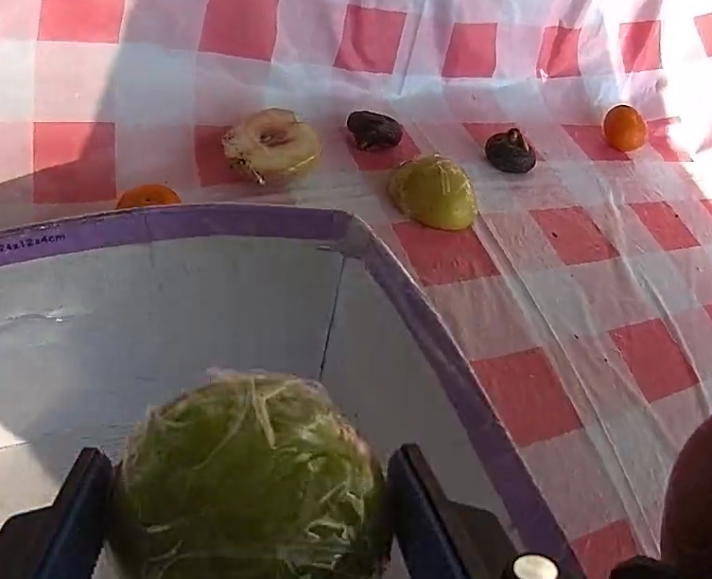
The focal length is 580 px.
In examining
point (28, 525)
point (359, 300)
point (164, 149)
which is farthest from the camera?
point (164, 149)

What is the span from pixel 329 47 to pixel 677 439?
0.368 m

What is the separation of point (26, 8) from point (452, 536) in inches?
14.67

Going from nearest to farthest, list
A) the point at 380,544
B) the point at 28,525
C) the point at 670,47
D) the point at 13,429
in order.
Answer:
the point at 28,525, the point at 380,544, the point at 13,429, the point at 670,47

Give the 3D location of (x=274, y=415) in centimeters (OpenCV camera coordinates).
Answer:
(-1.4, 2.2, 10.1)

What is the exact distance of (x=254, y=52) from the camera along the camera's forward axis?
40.0cm

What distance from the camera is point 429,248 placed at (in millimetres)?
375

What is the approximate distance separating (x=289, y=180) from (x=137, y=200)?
0.335 feet

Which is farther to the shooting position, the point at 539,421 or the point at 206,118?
the point at 206,118

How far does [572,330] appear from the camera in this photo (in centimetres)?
35.1

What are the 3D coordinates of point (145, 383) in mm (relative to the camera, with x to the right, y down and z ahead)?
(-92, 41, 242)

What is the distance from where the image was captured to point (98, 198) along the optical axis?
35.3 centimetres

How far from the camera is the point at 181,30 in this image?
36.3cm

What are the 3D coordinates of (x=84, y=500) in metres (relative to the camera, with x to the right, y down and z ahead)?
(-0.048, 0.038, 0.092)

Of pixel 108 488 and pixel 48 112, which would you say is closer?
pixel 108 488

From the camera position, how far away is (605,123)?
0.511 metres

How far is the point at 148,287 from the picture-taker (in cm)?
20.6

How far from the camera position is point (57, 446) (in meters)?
0.239

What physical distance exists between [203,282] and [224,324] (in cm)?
2.6

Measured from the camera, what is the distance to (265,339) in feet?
0.804

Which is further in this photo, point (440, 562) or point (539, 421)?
point (539, 421)

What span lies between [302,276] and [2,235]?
0.110m

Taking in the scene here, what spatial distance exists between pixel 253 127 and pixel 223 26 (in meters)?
0.080
